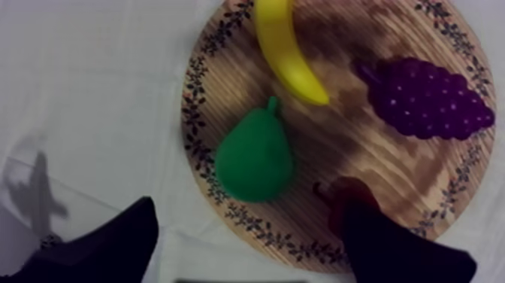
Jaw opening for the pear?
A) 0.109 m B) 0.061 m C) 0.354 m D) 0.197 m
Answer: B
